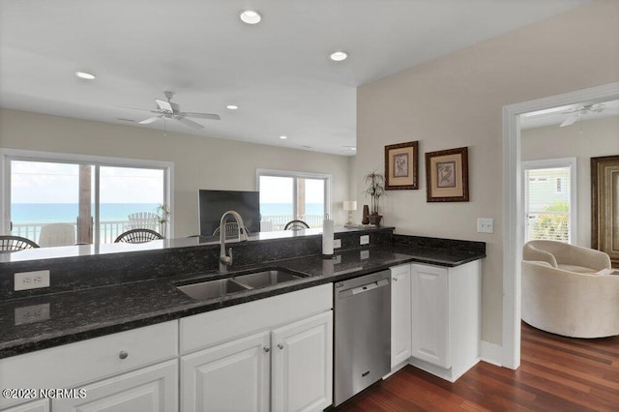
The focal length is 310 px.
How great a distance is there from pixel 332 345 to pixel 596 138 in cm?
534

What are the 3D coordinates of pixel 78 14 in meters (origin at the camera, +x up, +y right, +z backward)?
(1.35, -1.63, -2.18)

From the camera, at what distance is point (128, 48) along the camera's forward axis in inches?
105

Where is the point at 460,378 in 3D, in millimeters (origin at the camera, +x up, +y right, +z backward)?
(-1295, 1136, -2318)

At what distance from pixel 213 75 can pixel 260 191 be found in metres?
4.14

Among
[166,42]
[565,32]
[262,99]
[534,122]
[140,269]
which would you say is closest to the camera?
[140,269]

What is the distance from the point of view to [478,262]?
2.55m

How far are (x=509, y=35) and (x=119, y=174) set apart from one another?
230 inches

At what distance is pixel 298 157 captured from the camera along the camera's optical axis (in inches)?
307

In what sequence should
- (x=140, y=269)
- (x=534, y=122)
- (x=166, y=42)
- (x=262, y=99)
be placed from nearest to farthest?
(x=140, y=269) → (x=166, y=42) → (x=262, y=99) → (x=534, y=122)

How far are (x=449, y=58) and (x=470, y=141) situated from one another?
0.80m

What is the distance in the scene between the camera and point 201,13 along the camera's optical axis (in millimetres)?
2172

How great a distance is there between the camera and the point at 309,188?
27.0 ft

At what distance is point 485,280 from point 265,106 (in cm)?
339

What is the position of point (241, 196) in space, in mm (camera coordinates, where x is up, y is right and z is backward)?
(187, -1388, -6289)

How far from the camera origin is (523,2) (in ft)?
6.85

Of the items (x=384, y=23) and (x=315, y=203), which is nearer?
(x=384, y=23)

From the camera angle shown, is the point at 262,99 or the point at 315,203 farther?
the point at 315,203

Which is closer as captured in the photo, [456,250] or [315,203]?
[456,250]

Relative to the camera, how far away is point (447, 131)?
2.82m

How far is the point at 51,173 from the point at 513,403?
6.35m

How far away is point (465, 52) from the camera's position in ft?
8.83

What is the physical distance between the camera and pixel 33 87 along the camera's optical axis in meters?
3.56
